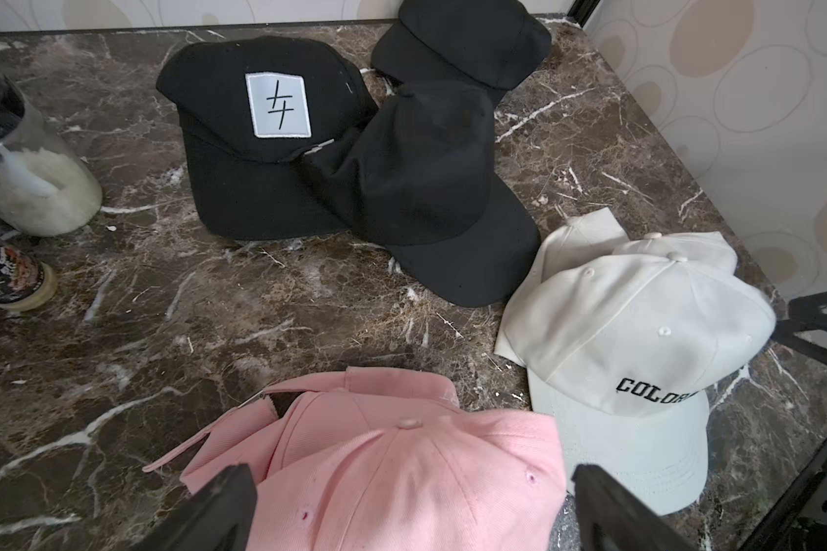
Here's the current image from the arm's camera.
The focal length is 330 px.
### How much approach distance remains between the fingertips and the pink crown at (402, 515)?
0.026 meters more.

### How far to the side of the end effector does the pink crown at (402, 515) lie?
Something like 0.004 meters left.

